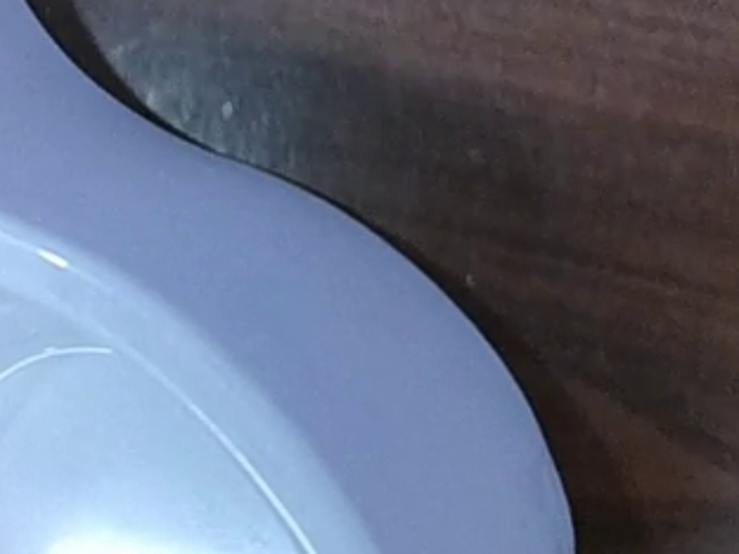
How much farther into the scene does the point at (x=517, y=86) lie than the point at (x=197, y=356) in cm? Number only. -> 5.3
Is the point at (x=666, y=164) in excess of 20 centimetres from the lens? -> Nope.
what depth is the point at (x=590, y=285) at
Answer in cm. Number only. -> 12.1
Guess how far the point at (x=46, y=552) is from the lens. Answer in cm. Number only. -> 13.7
